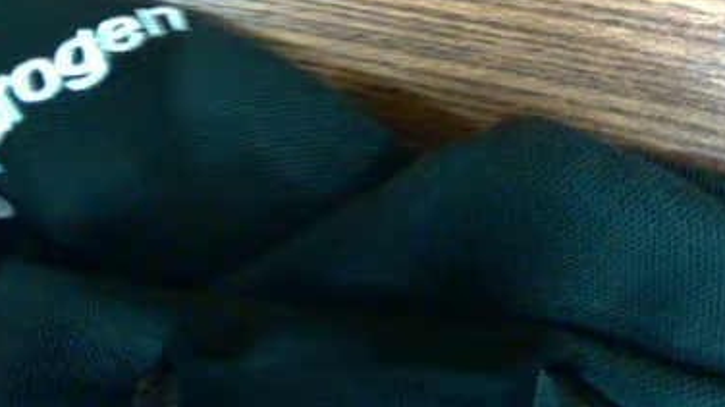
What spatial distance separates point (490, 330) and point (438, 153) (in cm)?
2.8

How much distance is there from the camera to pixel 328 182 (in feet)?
0.35

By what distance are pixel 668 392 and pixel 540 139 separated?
0.132 feet

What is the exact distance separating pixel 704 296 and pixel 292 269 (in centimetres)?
6.2

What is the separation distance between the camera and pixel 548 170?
0.297 ft

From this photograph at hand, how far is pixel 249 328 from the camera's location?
0.325ft

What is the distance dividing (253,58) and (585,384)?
2.88 inches

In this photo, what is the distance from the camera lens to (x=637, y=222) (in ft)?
0.29

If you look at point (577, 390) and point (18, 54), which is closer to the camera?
point (577, 390)

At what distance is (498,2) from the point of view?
105mm

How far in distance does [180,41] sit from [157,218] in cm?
3.2

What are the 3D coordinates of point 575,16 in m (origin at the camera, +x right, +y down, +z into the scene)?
(0.035, -0.031, 0.101)

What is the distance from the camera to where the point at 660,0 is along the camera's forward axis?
9.6 cm

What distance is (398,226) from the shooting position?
0.10 metres

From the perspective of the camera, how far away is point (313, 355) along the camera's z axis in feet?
0.32

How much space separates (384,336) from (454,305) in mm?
12

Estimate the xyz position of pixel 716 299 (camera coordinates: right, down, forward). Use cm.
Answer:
(5.0, 1.4, 8.8)

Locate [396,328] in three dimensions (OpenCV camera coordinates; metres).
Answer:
(0.005, 0.019, 0.097)

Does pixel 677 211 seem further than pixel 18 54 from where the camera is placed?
No

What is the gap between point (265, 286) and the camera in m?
0.10

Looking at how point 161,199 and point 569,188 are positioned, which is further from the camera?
point 161,199
